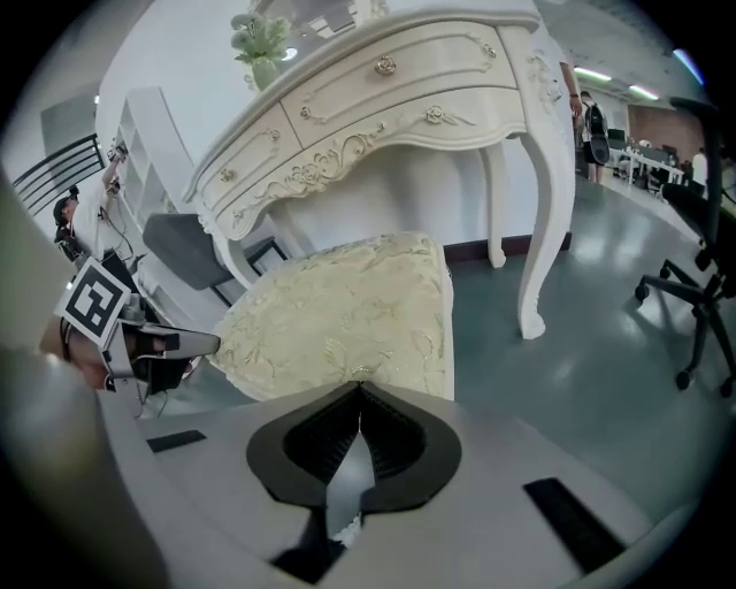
(1) Which of the spot at pixel (297, 139) and the spot at pixel (271, 203) is at the greater distance from the camera?
[a] the spot at pixel (297, 139) [b] the spot at pixel (271, 203)
Solution: b
(2) Between the spot at pixel (487, 326) and the spot at pixel (444, 215), which is at greater depth?
[a] the spot at pixel (487, 326) [b] the spot at pixel (444, 215)
Solution: b
(3) Please tell me the depth of the spot at pixel (496, 408) as seen from the camera.
[a] 36.6 cm [b] 20.5 cm
Solution: a
(4) Of the two, the spot at pixel (338, 191) and the spot at pixel (294, 177), which is closest to the camera?
[a] the spot at pixel (294, 177) [b] the spot at pixel (338, 191)
Solution: a
(5) how far apart the spot at pixel (297, 139) and the spot at pixel (496, 408)
[a] 37.1 cm [b] 80.8 cm
Solution: b
(6) Report the point-to-point distance between the spot at pixel (271, 203) and the spot at pixel (338, 191).
[a] 91.4 cm [b] 42.5 cm
Solution: b
